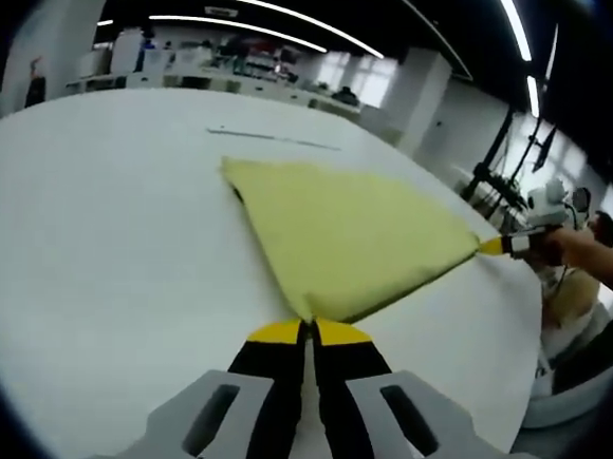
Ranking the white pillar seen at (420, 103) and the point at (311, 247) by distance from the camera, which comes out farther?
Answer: the white pillar seen at (420, 103)
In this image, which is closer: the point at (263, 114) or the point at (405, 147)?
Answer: the point at (263, 114)
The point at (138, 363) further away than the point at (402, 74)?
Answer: no
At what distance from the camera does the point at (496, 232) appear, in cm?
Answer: 49 cm
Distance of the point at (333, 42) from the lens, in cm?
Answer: 448 cm
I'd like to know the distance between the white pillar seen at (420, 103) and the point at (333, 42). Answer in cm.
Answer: 322 cm
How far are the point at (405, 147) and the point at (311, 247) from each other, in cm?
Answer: 455 cm
